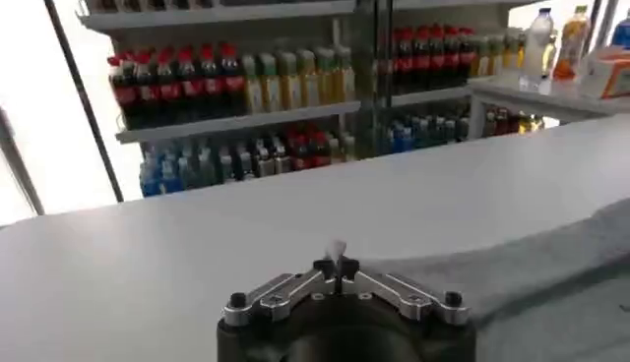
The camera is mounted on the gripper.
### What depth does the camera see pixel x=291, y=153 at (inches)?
It's roughly 51.8 inches from the lens.

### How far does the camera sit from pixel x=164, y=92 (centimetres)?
Looks like 109.2 centimetres.

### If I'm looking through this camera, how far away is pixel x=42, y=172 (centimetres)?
I'd estimate 165.4 centimetres.

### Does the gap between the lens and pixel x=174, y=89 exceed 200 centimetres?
no

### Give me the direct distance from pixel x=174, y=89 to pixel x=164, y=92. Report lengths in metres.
My estimate is 0.035 metres.

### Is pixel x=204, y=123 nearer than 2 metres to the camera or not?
yes

